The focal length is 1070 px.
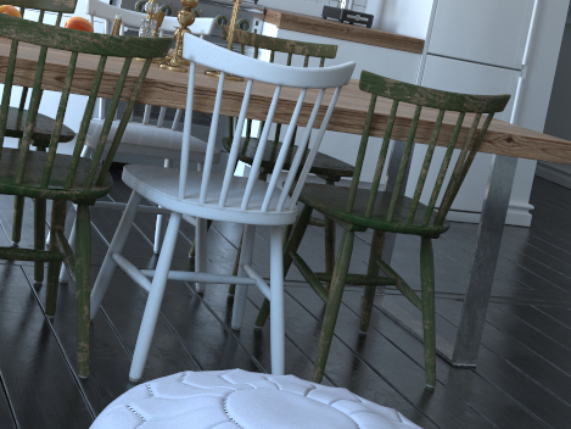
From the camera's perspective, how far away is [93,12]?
3.50 m

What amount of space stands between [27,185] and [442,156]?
3.26 m

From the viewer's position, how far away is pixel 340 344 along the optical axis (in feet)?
10.7

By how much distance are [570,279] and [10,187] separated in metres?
2.97

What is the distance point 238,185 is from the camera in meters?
2.94

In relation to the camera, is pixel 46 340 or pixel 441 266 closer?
pixel 46 340

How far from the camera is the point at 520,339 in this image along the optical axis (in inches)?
145

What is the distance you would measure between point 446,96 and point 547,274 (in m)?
2.18

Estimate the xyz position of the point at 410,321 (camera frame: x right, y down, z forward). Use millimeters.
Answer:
(408, 338, 3586)

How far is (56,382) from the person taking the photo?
8.47 ft

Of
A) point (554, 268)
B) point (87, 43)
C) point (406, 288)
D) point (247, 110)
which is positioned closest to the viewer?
point (87, 43)

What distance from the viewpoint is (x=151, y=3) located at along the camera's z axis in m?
3.01

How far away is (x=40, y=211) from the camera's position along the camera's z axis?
127 inches

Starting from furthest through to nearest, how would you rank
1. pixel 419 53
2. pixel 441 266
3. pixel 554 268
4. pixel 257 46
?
1. pixel 419 53
2. pixel 554 268
3. pixel 441 266
4. pixel 257 46

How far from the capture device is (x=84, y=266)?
260 centimetres

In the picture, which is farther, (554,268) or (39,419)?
(554,268)

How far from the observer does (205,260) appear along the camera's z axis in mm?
3463

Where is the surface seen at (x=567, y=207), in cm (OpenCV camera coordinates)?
(175, -4, 673)

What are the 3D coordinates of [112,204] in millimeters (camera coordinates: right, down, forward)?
(-553, -36, 3487)

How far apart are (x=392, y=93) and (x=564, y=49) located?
17.8 feet

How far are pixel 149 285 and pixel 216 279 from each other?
245mm

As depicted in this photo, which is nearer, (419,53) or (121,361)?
(121,361)

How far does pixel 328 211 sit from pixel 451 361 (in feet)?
2.26
